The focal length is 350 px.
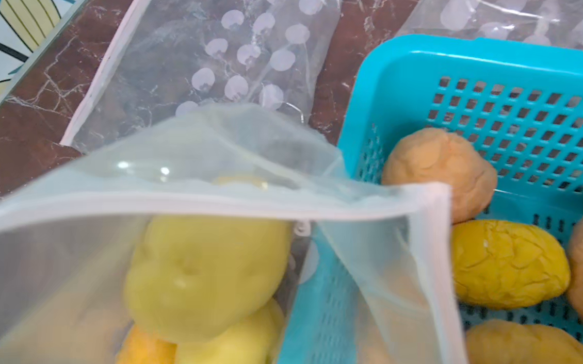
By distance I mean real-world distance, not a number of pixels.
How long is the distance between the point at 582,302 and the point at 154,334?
25.6 cm

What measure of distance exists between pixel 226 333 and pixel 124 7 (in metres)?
0.397

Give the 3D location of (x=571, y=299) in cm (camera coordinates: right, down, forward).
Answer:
(18.2, 7.2, 21.9)

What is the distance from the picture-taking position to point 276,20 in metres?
0.383

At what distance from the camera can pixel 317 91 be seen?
1.155 feet

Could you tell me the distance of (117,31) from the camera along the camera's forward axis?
0.414 m

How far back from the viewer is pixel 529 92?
215mm

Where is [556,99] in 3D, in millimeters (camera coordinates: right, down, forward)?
(163, -46, 219)

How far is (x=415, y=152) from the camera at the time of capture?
0.226 meters

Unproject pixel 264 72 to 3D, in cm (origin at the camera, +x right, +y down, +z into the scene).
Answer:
(-2.7, -10.0, 35.8)

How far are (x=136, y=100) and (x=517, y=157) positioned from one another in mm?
357

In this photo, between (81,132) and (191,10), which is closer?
(81,132)

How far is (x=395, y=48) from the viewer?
22.5 centimetres

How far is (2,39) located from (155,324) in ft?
1.590

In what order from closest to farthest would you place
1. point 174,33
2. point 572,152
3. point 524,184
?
point 572,152 → point 524,184 → point 174,33

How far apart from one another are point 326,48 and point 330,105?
58 millimetres

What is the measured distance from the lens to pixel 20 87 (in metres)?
0.414

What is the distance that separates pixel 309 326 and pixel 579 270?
182 millimetres

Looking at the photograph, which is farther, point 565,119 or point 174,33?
point 174,33

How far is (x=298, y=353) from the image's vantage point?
0.168 meters

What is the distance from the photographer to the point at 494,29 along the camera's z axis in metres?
0.332

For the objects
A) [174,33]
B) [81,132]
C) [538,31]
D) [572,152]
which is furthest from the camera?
[174,33]

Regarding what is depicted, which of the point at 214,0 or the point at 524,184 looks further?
the point at 214,0
